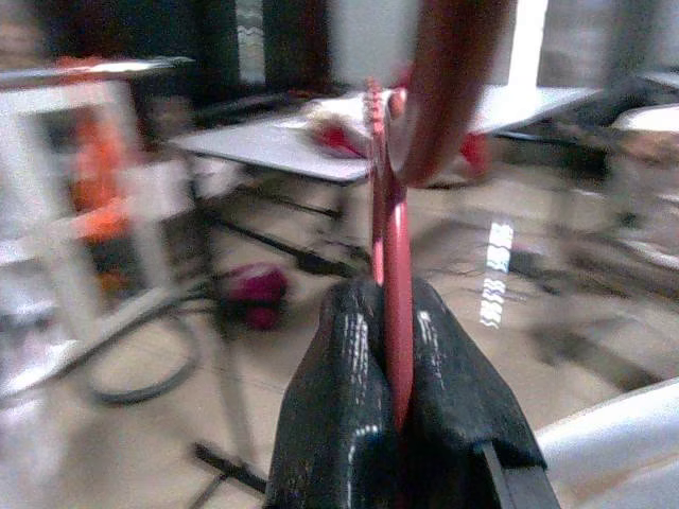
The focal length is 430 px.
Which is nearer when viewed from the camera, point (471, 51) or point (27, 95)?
point (471, 51)

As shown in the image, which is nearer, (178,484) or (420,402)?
(420,402)

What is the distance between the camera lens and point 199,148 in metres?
0.961

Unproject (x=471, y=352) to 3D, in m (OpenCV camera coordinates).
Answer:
(0.020, 0.016, 0.068)

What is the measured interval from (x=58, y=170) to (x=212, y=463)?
777 millimetres

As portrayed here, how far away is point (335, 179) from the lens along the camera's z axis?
782mm

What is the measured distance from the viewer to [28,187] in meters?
0.978

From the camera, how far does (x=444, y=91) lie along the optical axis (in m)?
0.055

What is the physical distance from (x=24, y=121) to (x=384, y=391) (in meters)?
1.181

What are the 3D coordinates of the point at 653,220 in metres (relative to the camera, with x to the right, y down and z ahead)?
(0.680, -0.068, 0.939)

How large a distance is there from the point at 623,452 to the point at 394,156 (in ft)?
1.363

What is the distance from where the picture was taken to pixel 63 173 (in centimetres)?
104.5

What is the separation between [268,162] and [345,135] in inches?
7.48

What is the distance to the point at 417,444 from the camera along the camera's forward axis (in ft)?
0.193

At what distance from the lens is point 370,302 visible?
72 mm

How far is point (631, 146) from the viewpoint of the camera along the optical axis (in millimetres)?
1044
